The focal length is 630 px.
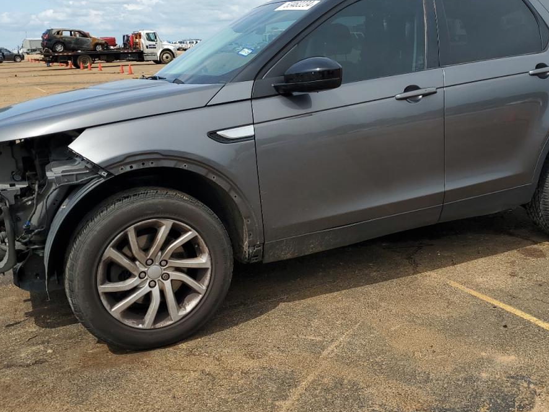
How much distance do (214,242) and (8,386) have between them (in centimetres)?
118

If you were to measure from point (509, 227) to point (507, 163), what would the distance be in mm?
1114

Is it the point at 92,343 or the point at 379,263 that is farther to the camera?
the point at 379,263

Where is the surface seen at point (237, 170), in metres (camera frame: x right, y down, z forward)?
(-0.20, -0.19, 3.38)

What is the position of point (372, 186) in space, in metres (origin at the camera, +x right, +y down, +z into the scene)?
(0.59, -0.12, 3.72)

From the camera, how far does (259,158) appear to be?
11.2 ft

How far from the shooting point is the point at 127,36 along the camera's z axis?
44.2 m

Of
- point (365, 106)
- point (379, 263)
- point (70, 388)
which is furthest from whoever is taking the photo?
point (379, 263)

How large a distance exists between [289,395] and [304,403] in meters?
0.10

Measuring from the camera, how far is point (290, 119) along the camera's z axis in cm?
345

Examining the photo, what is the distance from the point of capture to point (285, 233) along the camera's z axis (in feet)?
11.8

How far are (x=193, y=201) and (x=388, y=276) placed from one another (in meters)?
1.52

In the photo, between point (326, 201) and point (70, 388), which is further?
point (326, 201)

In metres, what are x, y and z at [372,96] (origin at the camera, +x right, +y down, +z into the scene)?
(0.57, -0.64, 3.64)

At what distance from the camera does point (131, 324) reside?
3295mm

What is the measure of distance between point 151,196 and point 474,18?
243 cm

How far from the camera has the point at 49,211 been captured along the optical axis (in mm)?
3282

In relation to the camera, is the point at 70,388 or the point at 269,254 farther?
the point at 269,254

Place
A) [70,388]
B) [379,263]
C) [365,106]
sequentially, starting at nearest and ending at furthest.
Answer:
1. [70,388]
2. [365,106]
3. [379,263]

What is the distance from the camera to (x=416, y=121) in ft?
12.3

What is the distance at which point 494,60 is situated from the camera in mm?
4062

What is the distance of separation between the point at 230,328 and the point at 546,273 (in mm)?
2109

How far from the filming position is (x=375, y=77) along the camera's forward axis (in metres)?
3.69
